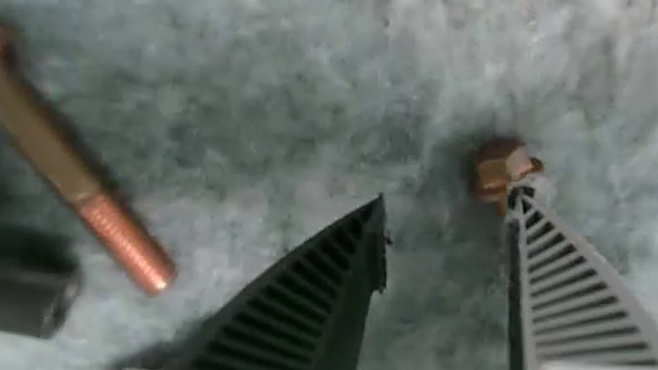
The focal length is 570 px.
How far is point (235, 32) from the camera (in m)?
0.14
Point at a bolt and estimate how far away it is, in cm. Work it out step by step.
Position in the image: (506, 167)
Edges: (478, 197), (523, 145)
Apparent size = √((523 - 478)² + (197 - 145)²) = 69 px
Actual size ≈ 1.8 cm
Depth = focal length · actual size / apparent size = 570 · 1.8 / 69 = 14.9 cm
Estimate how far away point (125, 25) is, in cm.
13.1
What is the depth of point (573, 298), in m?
0.09
